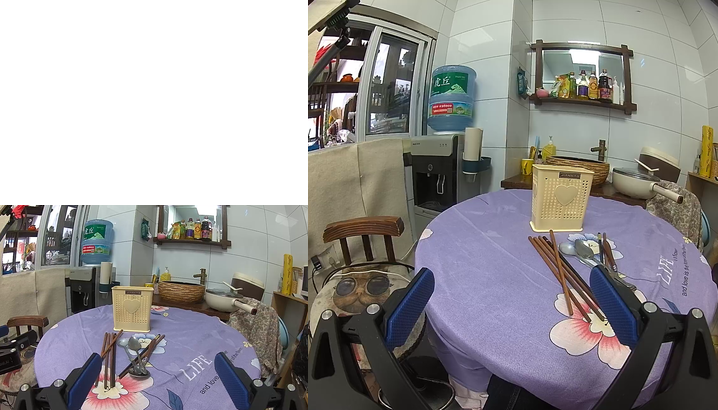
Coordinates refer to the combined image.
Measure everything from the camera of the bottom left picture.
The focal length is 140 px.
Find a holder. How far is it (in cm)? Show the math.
Position in the image: (132, 308)
Edges: (113, 307), (150, 309)
Apparent size = sqrt((150 - 113)**2 + (309 - 307)**2) = 37 px
Real size ~ 13.0 cm
Depth = focal length * real size / apparent size = 140 * 13.0 / 37 = 49.2 cm
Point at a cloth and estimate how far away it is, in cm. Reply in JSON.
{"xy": [180, 329], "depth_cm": 53.2}
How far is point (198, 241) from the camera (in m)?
1.131
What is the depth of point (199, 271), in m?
1.264
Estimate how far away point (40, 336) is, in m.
0.494
